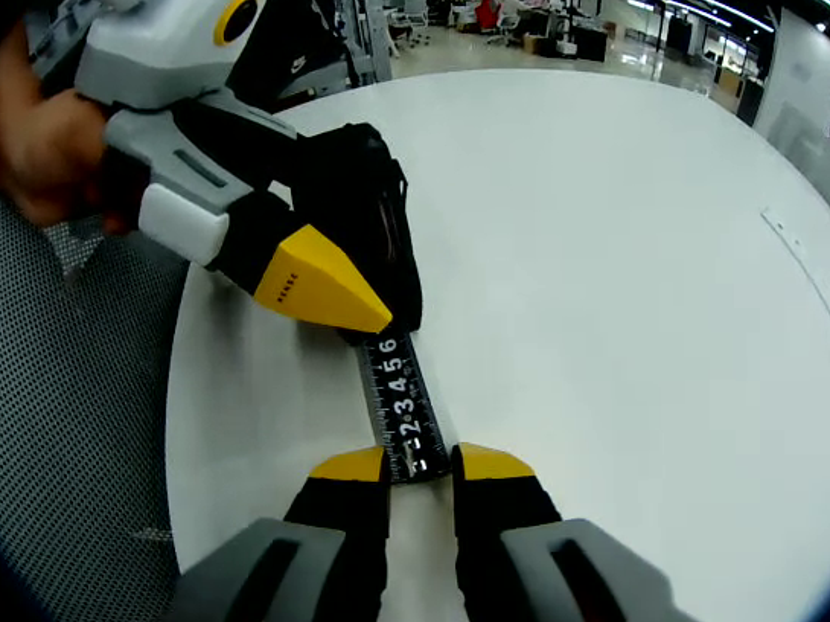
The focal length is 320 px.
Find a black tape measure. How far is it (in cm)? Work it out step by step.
Pixel: (404, 416)
Opposite edges: (372, 415), (429, 397)
Span in the image = √((429 - 372)² + (415 - 397)²) = 60 px
Real span ≈ 2.4 cm
Depth = focal length × real span / span in the image = 320 × 2.4 / 60 = 12.8 cm
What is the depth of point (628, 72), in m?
2.854
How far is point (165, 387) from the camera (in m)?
0.164
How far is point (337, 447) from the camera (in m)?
0.130
